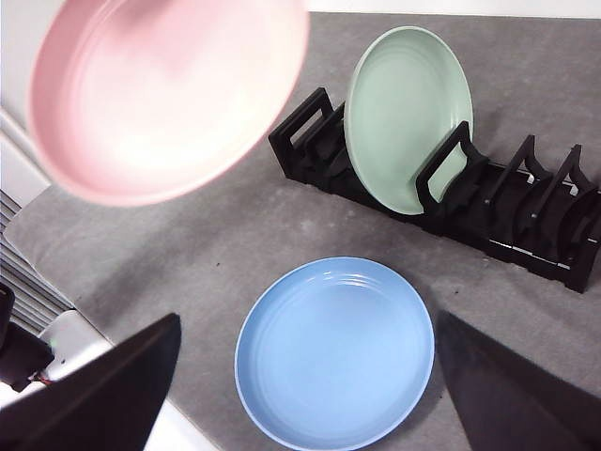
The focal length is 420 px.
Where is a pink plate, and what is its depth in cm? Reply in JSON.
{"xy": [161, 94], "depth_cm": 32.2}
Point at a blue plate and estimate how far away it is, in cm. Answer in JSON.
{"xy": [333, 349], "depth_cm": 42.8}
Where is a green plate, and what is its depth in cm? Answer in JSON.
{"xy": [408, 113], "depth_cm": 48.0}
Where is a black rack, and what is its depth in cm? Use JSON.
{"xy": [526, 236], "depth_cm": 42.6}
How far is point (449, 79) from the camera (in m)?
0.50
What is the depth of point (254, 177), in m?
0.66
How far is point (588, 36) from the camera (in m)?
0.63
